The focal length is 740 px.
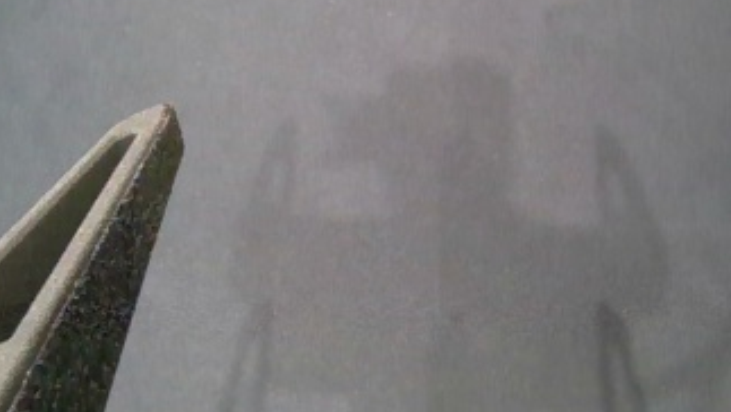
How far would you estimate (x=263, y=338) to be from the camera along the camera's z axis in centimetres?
22.6

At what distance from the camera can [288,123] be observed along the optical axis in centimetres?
24.6

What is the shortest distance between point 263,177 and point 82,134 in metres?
0.064

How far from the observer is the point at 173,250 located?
236 millimetres

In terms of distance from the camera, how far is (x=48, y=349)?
8.0 centimetres

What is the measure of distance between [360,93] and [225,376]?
10.0cm

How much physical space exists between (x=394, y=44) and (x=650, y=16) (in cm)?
9.1

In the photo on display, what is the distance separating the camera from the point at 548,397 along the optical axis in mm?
215

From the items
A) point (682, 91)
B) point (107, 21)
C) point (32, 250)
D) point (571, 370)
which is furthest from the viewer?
point (107, 21)

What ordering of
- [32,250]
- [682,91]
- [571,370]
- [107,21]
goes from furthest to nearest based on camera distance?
[107,21] → [682,91] → [571,370] → [32,250]

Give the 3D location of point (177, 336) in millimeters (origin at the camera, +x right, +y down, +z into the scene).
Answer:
(-56, 39, 228)

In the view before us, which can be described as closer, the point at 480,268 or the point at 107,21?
the point at 480,268

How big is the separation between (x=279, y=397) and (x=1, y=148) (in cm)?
12.5

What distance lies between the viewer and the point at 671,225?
0.748ft

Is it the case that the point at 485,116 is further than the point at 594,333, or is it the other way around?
the point at 485,116

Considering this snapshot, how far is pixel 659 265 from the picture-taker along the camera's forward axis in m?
0.224

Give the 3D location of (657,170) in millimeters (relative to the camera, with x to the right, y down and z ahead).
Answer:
(95, -11, 233)

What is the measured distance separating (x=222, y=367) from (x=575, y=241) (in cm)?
11.4

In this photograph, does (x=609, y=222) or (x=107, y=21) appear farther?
(x=107, y=21)

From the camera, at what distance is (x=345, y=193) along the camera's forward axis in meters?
0.238

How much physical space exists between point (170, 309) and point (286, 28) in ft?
0.336

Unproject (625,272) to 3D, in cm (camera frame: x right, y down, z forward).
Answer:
(8.0, 2.0, 22.4)

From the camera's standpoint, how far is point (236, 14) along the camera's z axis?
26.0 centimetres
